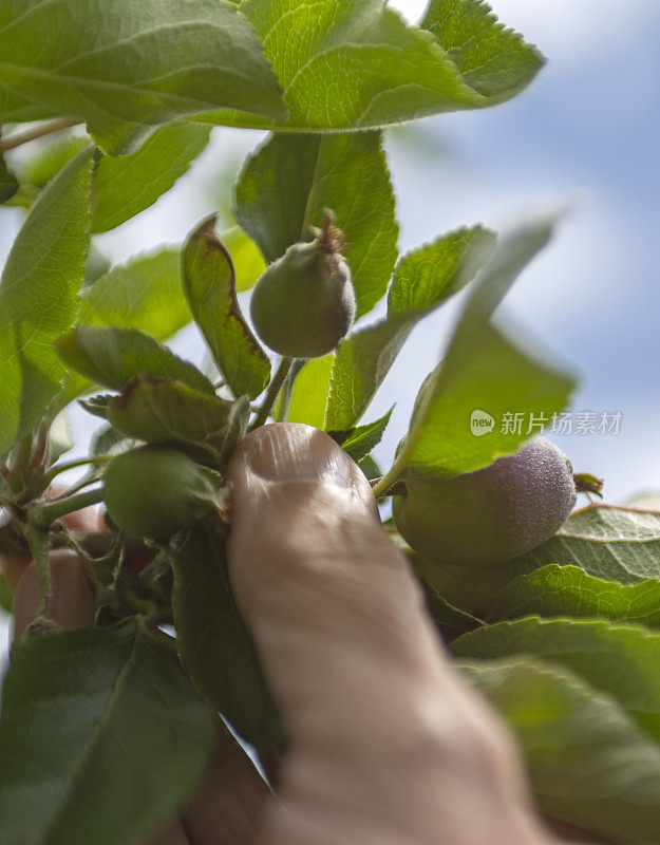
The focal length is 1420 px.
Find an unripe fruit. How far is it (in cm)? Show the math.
Location: (488, 507)
Opposite edges: (401, 532), (572, 482)
Span in pixels = sqrt((572 - 401)^2 + (532 - 482)^2) = 178 px
True span ≈ 2.6 cm
Distance = focal length * true span / span in pixels = 1420 * 2.6 / 178 = 20.7 cm
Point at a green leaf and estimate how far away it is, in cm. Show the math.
Location: (485, 377)
Opposite edges: (451, 472), (542, 221)
Span in pixels = sqrt((542 - 451)^2 + (472 - 221)^2) = 267 px
True span ≈ 3.3 cm
Distance = focal length * true span / span in pixels = 1420 * 3.3 / 267 = 17.6 cm
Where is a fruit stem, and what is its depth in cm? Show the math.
Location: (42, 565)
Opposite edges: (35, 526), (45, 617)
Span in pixels = sqrt((45 - 35)^2 + (617 - 526)^2) = 92 px
True span ≈ 1.4 cm
Distance = focal length * true span / span in pixels = 1420 * 1.4 / 92 = 21.6 cm
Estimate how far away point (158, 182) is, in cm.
24.2
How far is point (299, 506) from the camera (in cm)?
18.4
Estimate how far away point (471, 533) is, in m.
0.208
